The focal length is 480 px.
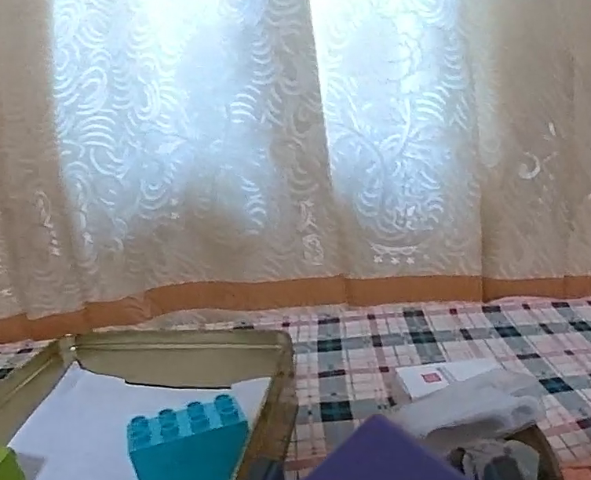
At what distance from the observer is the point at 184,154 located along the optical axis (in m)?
0.49

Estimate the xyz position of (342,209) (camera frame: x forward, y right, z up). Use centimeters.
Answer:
(48.2, 4.6, 3.1)

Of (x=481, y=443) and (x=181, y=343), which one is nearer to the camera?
(x=481, y=443)

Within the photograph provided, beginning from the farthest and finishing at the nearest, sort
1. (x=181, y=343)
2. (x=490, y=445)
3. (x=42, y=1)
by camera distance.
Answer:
(x=42, y=1) > (x=181, y=343) > (x=490, y=445)

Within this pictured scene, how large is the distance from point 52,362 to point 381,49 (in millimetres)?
393

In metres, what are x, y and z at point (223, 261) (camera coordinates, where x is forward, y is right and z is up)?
(0.500, -0.076, -0.021)

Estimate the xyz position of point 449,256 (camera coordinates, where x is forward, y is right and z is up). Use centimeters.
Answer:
(48.4, 15.9, -1.4)

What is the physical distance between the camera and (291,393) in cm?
30.0

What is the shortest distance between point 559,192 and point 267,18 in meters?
0.35

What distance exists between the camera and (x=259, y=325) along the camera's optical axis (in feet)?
1.55

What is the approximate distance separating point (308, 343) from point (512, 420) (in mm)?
225

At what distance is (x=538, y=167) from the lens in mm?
459

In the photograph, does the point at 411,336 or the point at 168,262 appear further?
the point at 168,262

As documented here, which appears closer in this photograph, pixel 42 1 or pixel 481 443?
pixel 481 443

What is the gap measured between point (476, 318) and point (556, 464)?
287 mm

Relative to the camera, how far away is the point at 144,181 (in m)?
0.49

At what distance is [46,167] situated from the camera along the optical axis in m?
0.44

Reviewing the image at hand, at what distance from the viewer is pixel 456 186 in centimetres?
46.1

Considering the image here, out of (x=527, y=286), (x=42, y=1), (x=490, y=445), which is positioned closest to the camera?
(x=490, y=445)

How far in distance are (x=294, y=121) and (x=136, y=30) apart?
8.02 inches

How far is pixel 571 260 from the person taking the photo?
0.48 metres

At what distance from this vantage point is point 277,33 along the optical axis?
0.42 metres

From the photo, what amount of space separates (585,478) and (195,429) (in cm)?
20.2
